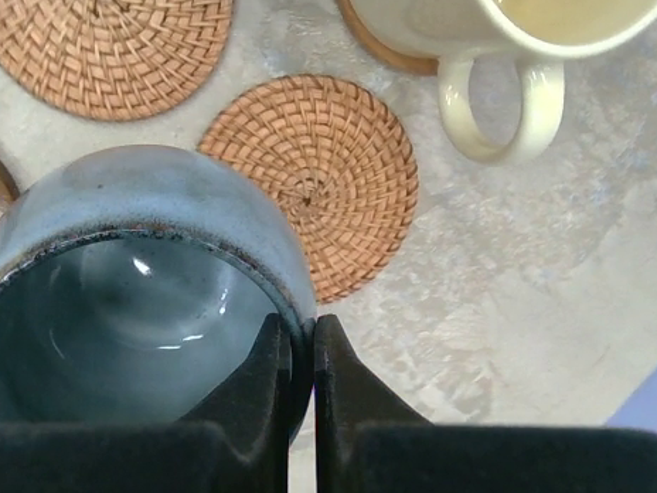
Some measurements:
The spot at 550,217 or the woven coaster at pixel 320,180: which one is farther away from the camera?
(A) the woven coaster at pixel 320,180
(B) the spot at 550,217
-> B
Check whether the distance from the camera to the spot at 299,95 is below 18 cm.
(A) Yes
(B) No
-> B
Which one's nearer, the spot at 255,38 or the spot at 366,339?
(A) the spot at 366,339
(B) the spot at 255,38
-> B
Quick one: depth of the spot at 615,197?
(A) 14.4 cm
(B) 146.1 cm
(C) 31.2 cm
(D) 67.5 cm
-> C
Camera distance of the spot at 13,235?
(A) 11.7 cm
(B) 24.2 cm
-> A
